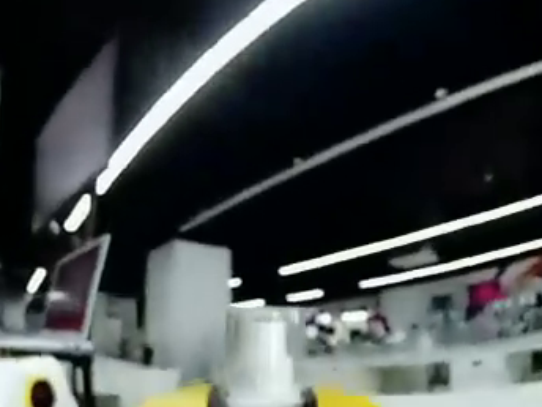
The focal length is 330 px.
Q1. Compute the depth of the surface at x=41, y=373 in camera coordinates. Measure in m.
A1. 0.145 m

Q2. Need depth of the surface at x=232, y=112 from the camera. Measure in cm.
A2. 299.1 cm

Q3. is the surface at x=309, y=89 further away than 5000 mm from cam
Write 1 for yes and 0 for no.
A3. 0

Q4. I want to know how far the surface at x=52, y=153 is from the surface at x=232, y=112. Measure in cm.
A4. 227.4 cm

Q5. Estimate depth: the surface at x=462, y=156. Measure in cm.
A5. 318.7 cm

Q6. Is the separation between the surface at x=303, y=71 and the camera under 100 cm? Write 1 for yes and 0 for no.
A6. 0

